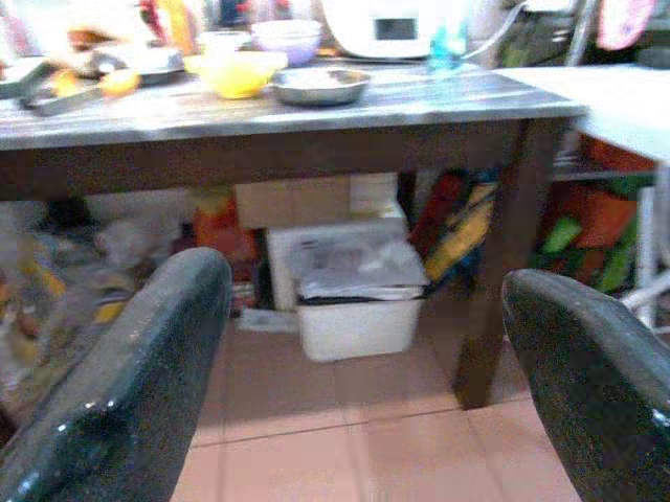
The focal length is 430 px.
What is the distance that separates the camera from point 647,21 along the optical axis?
861 mm

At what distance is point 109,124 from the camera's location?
0.535 metres

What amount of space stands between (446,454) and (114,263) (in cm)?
93.2

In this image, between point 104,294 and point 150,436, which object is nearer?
point 150,436

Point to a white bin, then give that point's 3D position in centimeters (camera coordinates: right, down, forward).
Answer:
[356,315], at (3.8, 15.5, 103.9)

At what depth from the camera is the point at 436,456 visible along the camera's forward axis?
92.8 centimetres

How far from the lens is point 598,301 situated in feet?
0.249

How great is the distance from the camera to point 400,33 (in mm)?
905

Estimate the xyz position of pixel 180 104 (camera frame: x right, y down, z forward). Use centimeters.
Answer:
(-23.5, -21.7, 62.1)

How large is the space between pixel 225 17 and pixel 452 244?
0.797 meters

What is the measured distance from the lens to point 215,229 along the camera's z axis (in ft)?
3.836

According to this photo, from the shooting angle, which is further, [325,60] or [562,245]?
[562,245]

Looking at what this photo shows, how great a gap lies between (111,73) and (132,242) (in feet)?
1.917

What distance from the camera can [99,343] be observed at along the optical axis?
65 mm

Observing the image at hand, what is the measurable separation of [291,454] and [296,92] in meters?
0.757

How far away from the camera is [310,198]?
3.734 ft

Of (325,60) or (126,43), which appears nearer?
(126,43)

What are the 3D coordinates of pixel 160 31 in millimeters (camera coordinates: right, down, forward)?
(-360, -440, 843)
